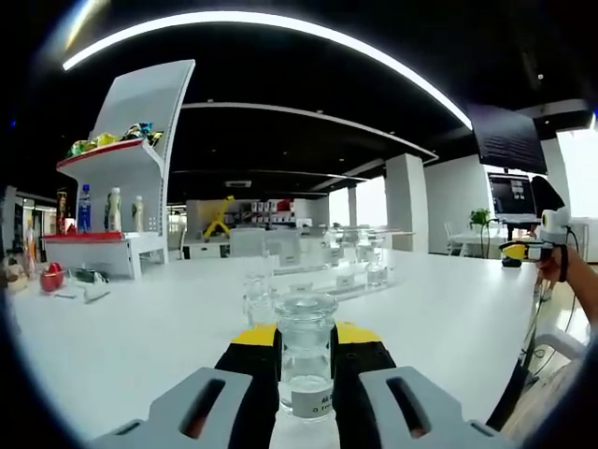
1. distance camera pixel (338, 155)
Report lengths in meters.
4.60 metres from the camera.
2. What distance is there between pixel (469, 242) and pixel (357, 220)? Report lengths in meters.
It's about 3.95 metres.
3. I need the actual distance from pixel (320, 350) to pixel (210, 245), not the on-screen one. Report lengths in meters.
Estimated: 2.51 metres.
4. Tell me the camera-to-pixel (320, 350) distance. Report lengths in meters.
I'd say 0.09 metres.
